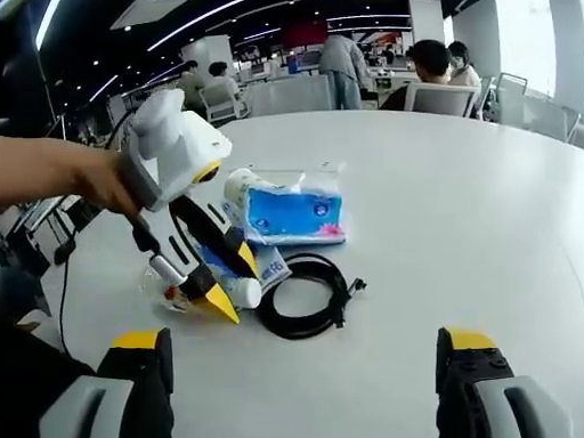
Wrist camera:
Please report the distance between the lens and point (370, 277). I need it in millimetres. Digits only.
300

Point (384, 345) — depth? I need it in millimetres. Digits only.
223

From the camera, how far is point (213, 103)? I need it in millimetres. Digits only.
3052

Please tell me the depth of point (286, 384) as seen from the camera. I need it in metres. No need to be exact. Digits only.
0.21

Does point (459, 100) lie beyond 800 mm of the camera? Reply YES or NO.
YES

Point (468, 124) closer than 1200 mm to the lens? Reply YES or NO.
YES

